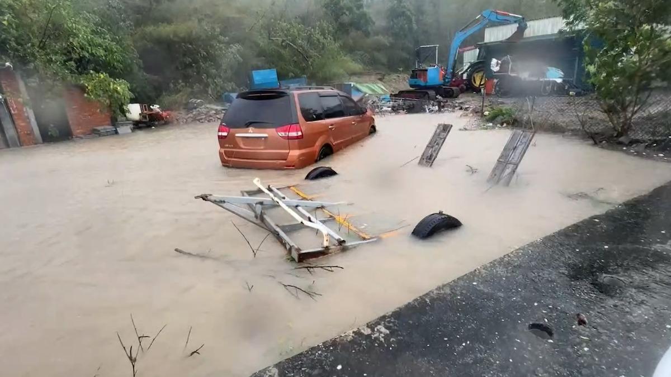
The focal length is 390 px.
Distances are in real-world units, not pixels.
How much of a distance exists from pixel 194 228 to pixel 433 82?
19.1 meters

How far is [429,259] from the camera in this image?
3822 millimetres

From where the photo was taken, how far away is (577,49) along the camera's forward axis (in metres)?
19.8

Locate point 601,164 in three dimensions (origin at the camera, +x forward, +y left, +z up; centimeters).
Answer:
(697, -476, 43)

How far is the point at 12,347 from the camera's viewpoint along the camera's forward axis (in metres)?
2.76

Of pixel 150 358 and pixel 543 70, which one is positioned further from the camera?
pixel 543 70

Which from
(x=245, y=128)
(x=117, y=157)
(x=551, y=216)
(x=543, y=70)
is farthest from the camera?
(x=543, y=70)

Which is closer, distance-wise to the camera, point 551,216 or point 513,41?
point 551,216

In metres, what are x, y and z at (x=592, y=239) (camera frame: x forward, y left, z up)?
(4.08, -2.69, -0.53)

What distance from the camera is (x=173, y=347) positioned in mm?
2703

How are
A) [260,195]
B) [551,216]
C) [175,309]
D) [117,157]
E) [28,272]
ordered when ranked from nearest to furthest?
1. [175,309]
2. [28,272]
3. [551,216]
4. [260,195]
5. [117,157]

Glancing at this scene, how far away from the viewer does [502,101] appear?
17.5 meters

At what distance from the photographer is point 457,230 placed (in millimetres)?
4477

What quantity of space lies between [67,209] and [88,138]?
344 inches

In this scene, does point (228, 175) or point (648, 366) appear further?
point (228, 175)

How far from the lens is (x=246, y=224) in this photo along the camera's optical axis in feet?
16.0

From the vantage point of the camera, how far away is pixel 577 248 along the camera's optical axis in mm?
3893

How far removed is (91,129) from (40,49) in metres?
2.77

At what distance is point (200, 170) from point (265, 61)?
17159 millimetres

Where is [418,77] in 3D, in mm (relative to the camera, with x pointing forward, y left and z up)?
(21922, -4667, 6222)

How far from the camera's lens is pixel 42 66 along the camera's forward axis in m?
12.1

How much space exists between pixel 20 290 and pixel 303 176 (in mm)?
4101

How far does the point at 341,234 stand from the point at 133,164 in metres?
6.49
